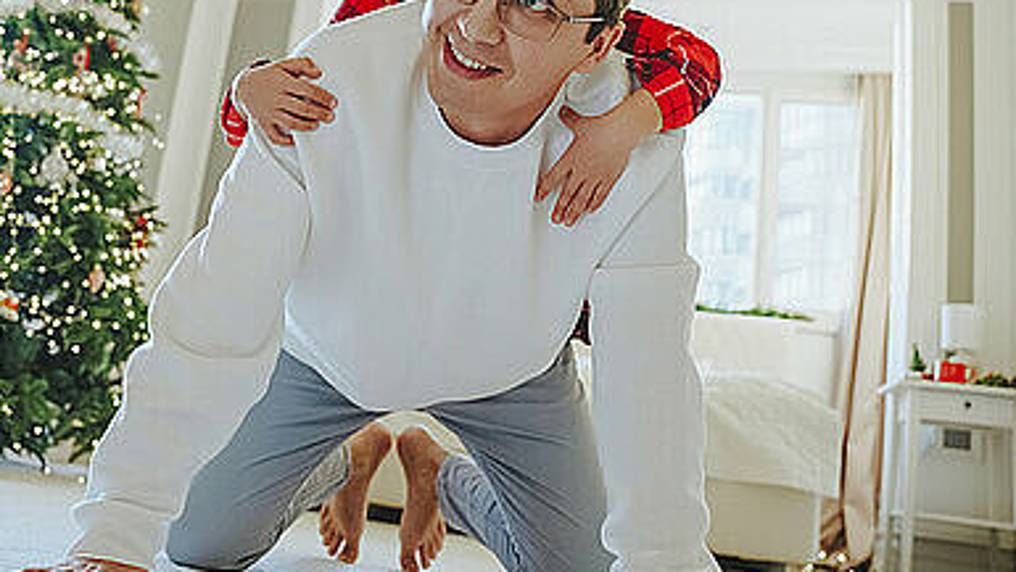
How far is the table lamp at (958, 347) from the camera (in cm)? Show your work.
Edge pixels: (961, 303), (959, 383)
Physical span ~ 33.9 cm
Span in the image = sqrt((961 - 959)**2 + (383 - 303)**2) = 80 px
Focal length ~ 1070 px
Distance = focal length * physical span / span in the image = 1070 * 33.9 / 80 = 453.4 cm
